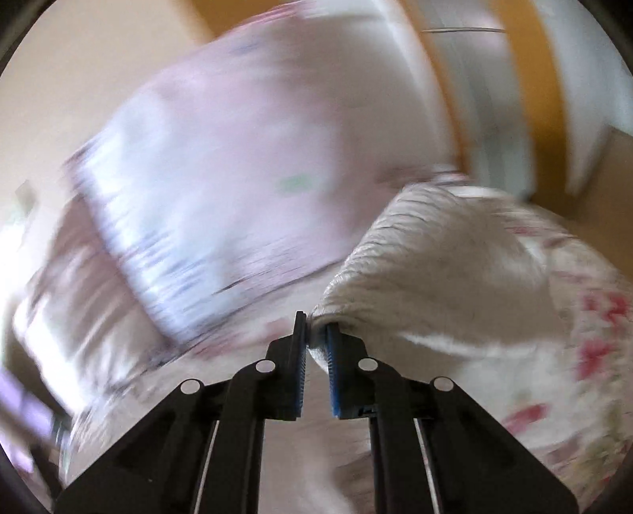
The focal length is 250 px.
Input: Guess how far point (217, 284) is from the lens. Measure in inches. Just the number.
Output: 12.4
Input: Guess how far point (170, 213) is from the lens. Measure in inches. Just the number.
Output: 10.5
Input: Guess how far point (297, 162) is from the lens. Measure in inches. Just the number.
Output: 10.6
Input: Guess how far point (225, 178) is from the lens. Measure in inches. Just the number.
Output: 10.2
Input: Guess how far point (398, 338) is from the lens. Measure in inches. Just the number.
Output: 4.8
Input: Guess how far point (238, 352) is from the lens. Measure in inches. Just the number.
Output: 11.6
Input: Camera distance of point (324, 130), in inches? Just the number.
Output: 10.6
